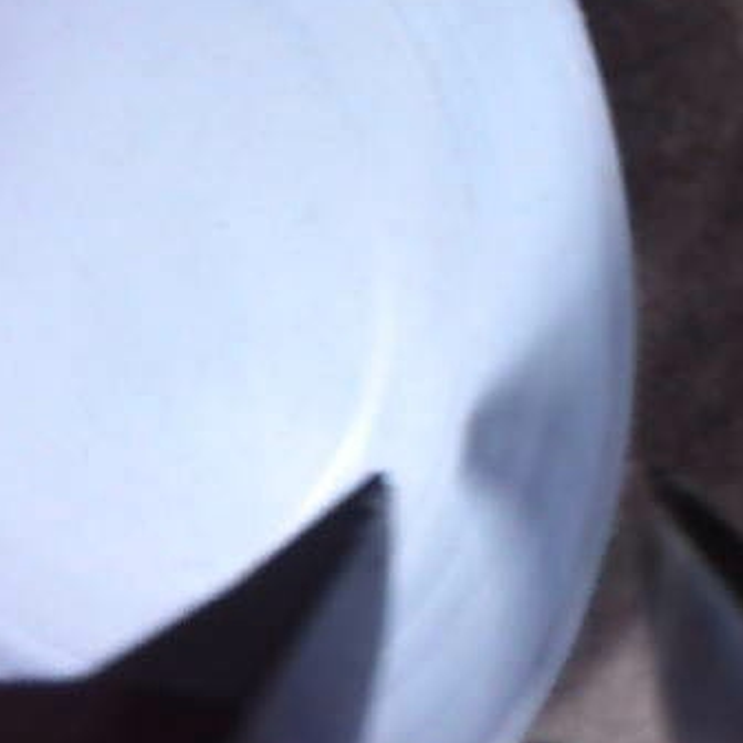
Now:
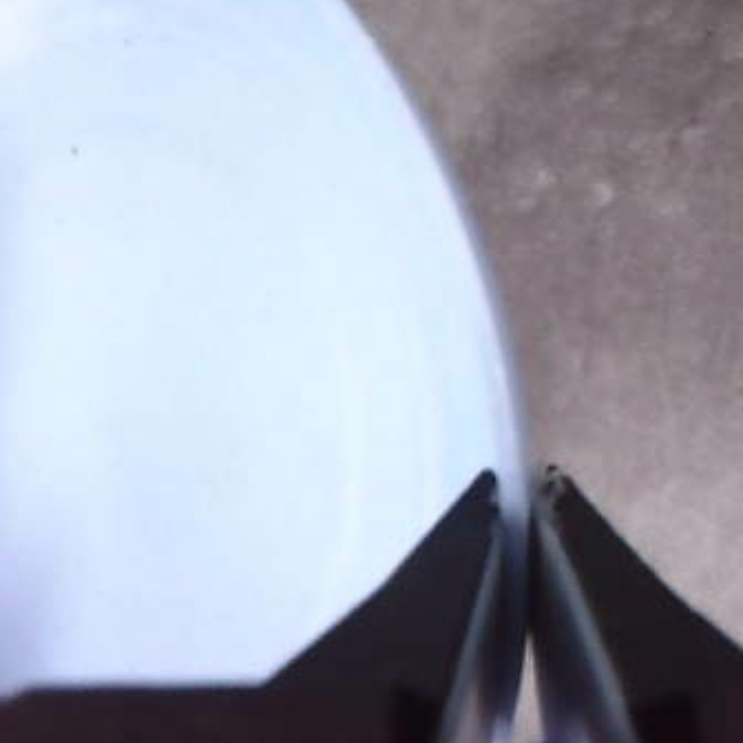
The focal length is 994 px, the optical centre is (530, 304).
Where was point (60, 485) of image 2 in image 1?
out of view
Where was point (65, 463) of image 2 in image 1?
out of view
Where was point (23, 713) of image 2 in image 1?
on the gripper
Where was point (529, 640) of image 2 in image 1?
on the gripper
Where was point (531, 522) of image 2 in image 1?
on the gripper
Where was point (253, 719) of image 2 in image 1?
on the gripper
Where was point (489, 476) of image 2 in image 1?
on the gripper
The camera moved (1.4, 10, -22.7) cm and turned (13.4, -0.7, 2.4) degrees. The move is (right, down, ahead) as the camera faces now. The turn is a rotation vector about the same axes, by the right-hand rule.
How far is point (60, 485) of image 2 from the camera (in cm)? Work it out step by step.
In image 1: out of view, so can't triangulate
Depth by eye ≈ 20.7 cm
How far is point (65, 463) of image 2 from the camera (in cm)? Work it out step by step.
In image 1: out of view, so can't triangulate
Depth by eye ≈ 20.6 cm
